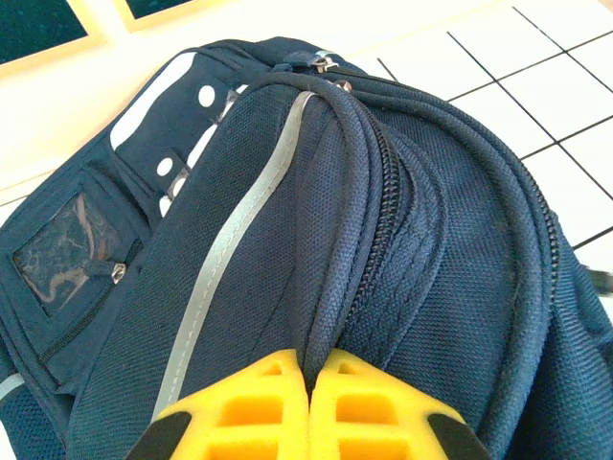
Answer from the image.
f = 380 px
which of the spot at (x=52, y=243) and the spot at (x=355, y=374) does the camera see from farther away spot at (x=52, y=243)
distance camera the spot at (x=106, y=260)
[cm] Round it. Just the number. 32
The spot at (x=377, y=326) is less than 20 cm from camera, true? Yes.
